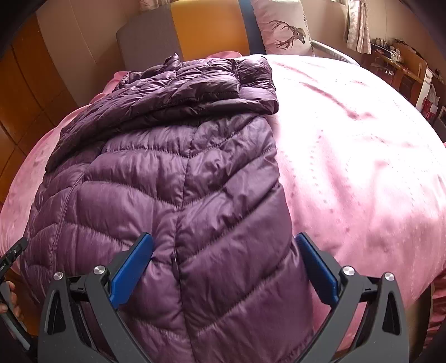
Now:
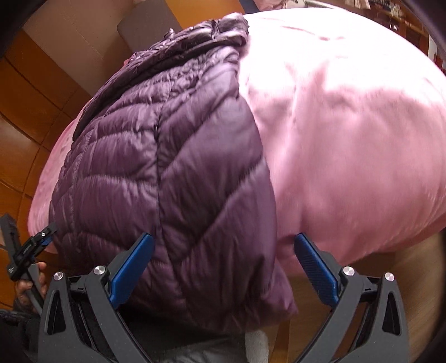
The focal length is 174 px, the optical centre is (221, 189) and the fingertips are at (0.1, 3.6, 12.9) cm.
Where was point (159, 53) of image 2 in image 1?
[164, 95]
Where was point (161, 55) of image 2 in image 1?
[166, 100]
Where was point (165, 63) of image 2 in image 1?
[170, 113]
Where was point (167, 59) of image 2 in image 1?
[173, 108]
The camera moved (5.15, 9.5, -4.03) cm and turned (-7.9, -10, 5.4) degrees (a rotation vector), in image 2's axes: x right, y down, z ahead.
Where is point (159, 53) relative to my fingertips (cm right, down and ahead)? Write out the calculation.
Match in image 1: (164, 95)
Lens distortion: too large to triangulate
Depth by eye ≈ 17.6 cm
Right of the camera ≈ -8.8 cm
Down from the camera ≈ -19.1 cm
Offset = (right, down, depth) − fingertips = (-8.8, -19.1, 17.6) − (0.1, 3.6, 12.9) = (-8.9, -22.7, 4.7) cm
Between the fingers? no
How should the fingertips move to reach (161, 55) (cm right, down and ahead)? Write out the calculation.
Match in image 1: (166, 100)
Lens distortion: too large to triangulate
Depth by eye ≈ 17.8 cm
Right of the camera ≈ -8.4 cm
Down from the camera ≈ -18.6 cm
Offset = (right, down, depth) − fingertips = (-8.4, -18.6, 17.8) − (0.1, 3.6, 12.9) = (-8.5, -22.2, 4.9) cm
Between the fingers? no
